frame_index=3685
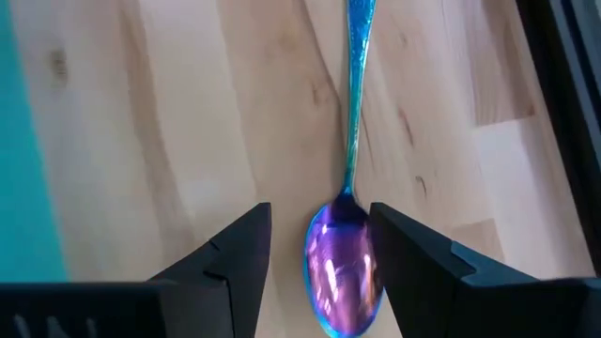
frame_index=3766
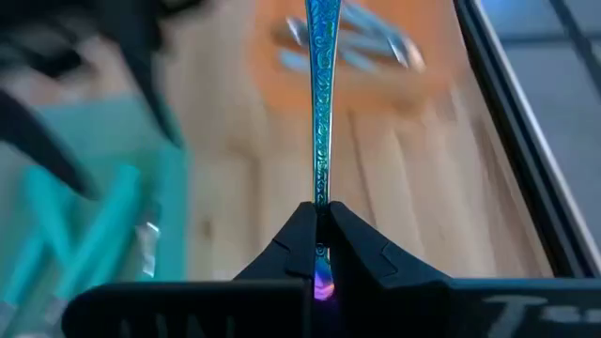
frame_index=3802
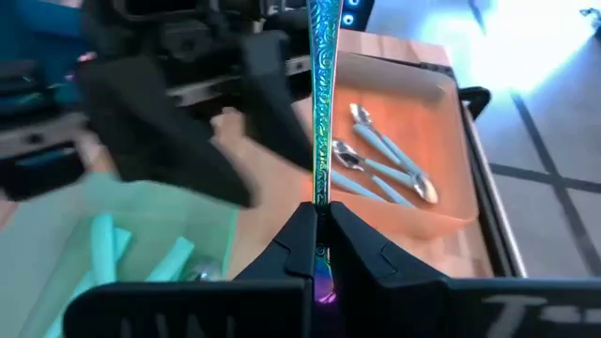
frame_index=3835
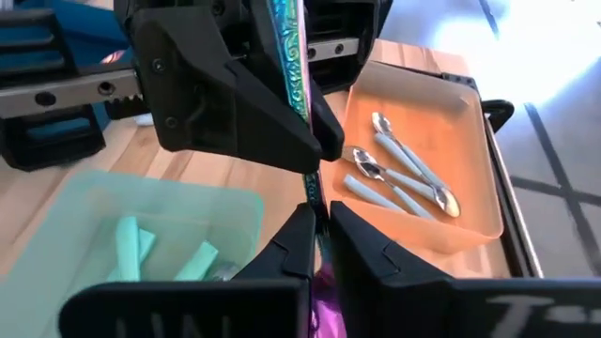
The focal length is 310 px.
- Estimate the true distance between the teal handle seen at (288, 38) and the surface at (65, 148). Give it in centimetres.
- ~11.1 centimeters
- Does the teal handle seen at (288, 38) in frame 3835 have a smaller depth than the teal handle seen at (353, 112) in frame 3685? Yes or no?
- Yes
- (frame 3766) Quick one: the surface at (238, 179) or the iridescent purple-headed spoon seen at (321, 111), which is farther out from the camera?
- The surface at (238, 179)
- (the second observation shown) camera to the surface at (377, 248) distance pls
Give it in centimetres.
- ~7.1 centimeters
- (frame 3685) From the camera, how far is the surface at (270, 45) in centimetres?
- ~18.1 centimeters
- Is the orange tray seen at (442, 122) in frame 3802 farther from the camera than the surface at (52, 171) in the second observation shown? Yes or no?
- Yes
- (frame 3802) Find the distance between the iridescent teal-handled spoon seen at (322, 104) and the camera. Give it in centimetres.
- ~9.7 centimeters
